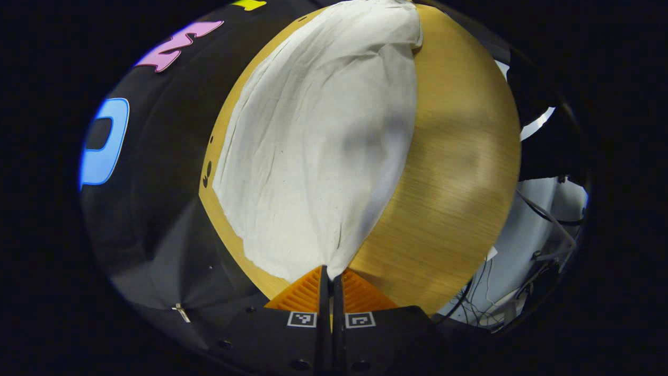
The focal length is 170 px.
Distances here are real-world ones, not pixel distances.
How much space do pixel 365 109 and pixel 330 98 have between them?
0.142 feet

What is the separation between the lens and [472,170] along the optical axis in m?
0.079

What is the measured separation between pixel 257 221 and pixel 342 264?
5.34 inches

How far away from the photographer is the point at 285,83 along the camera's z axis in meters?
0.184

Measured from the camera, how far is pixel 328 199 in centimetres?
13.7

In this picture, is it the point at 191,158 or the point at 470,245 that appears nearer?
the point at 470,245

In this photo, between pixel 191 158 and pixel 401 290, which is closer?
pixel 401 290

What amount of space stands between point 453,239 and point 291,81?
0.255 m

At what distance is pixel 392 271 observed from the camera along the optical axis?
0.350 ft

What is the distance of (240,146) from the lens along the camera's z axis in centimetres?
23.1

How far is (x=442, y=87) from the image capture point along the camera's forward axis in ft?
0.280

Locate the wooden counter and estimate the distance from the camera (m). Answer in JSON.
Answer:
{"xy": [456, 173], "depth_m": 0.086}

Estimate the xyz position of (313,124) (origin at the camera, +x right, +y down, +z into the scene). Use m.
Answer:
(-0.020, -0.069, 0.151)

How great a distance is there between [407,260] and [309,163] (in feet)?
0.395

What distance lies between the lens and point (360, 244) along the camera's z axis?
12.2cm

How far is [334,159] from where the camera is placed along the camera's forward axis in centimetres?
13.5

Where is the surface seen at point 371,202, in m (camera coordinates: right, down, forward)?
(0.026, 0.011, 0.117)

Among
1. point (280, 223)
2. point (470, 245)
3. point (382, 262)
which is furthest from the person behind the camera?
point (280, 223)
